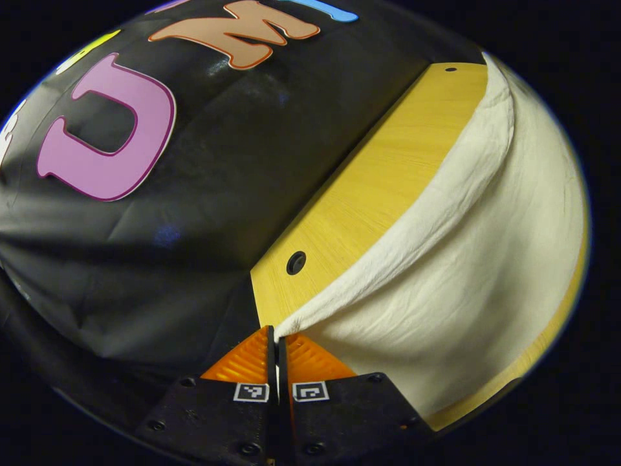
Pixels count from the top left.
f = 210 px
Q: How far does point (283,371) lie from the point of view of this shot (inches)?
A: 2.9 inches.
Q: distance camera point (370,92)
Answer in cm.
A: 40.5 centimeters.
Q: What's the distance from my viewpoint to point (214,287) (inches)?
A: 17.9 inches.
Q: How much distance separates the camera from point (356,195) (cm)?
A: 40.0 centimeters.
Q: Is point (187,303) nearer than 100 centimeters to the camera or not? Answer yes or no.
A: Yes.
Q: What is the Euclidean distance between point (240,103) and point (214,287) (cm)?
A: 46.9 centimeters.
